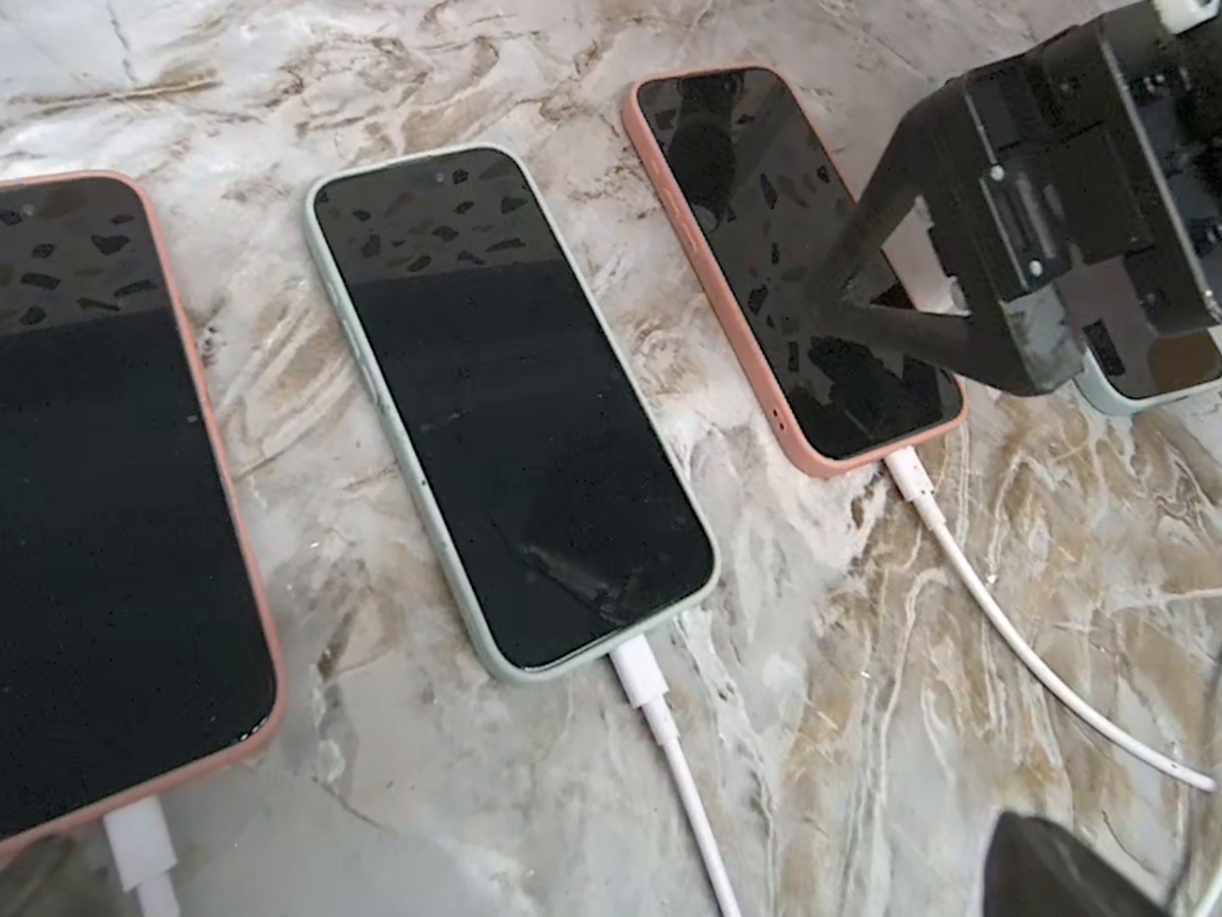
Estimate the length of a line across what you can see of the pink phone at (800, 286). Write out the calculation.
Real span ≈ 14.3 cm
Opposite edges: (686, 73), (889, 450)
Span in the image = √((889 − 686)² + (450 − 73)²) = 428 px
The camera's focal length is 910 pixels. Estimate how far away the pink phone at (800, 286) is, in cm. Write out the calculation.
Distance from the camera = focal length × real span ÷ span in the image = 910 × 14.3 ÷ 428 = 30.4 cm
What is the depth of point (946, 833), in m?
0.25
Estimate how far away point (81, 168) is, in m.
0.25
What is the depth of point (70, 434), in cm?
21.2
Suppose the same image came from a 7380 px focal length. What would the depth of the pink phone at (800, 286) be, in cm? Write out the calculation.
Distance from the camera = focal length × real span ÷ span in the image = 7380 × 14.3 ÷ 428 = 246.6 cm
